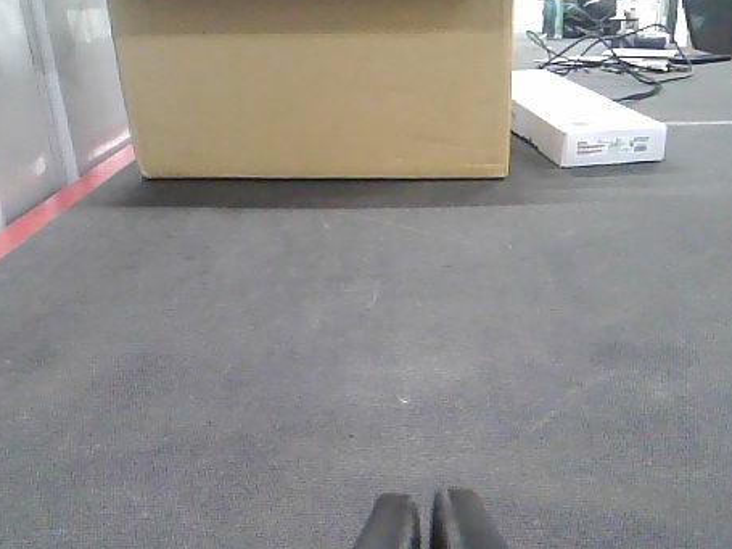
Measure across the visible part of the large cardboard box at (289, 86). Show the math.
Actual size ≈ 44.6 cm
Edges: (123, 86), (509, 86)
Apparent size = 509 - 123 = 386 px
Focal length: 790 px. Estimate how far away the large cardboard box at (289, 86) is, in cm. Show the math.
Distance from the camera = focal length × actual size / apparent size = 790 × 44.6 / 386 = 91.3 cm
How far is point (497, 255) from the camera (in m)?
0.726
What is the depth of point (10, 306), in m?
0.628
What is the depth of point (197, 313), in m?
0.612
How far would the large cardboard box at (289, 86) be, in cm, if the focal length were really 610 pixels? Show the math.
Distance from the camera = focal length × actual size / apparent size = 610 × 44.6 / 386 = 70.5 cm
